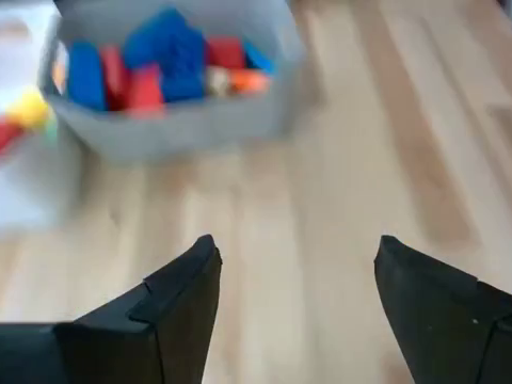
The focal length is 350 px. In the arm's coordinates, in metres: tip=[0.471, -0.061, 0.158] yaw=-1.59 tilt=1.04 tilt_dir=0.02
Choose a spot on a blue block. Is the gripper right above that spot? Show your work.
Blue block: at (84, 83)
Where the gripper would land: (295, 364)
Offset right in the image ≈ -0.152 m
Offset up in the image ≈ 0.179 m
Image right, in the arm's axes = (cos(yaw), sin(yaw)) = (cos(-1.59), sin(-1.59)) = (-0.019, -1.000)
Image up, in the arm's axes = (-sin(yaw), cos(yaw)) = (1.000, -0.019)
Move = offset right × image right + offset up × image up = -0.152 × (-0.019, -1.000) + 0.179 × (1.000, -0.019) = (0.182, 0.149) m
Goal = tip + move = (0.471, -0.061) + (0.182, 0.149) = (0.653, 0.088) m
Distance to move = √(0.182² + 0.149²) = 0.235 m
Lined up (within 0.02 m)? 0.235 ≥ 0.02, so no
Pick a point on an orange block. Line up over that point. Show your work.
Orange block: at (251, 81)
Where the gripper would land: (295, 364)
Offset right in the image ≈ -0.027 m
Offset up in the image ≈ 0.212 m
Image right, in the arm's axes = (cos(yaw), sin(yaw)) = (cos(-1.59), sin(-1.59)) = (-0.019, -1.000)
Image up, in the arm's axes = (-sin(yaw), cos(yaw)) = (1.000, -0.019)
Move = offset right × image right + offset up × image up = -0.027 × (-0.019, -1.000) + 0.212 × (1.000, -0.019) = (0.213, 0.023) m
Goal = tip + move = (0.471, -0.061) + (0.213, 0.023) = (0.684, -0.038) m
Distance to move = √(0.213² + 0.023²) = 0.214 m
Lined up before moving (within 0.02 m)? 0.214 ≥ 0.02, so no
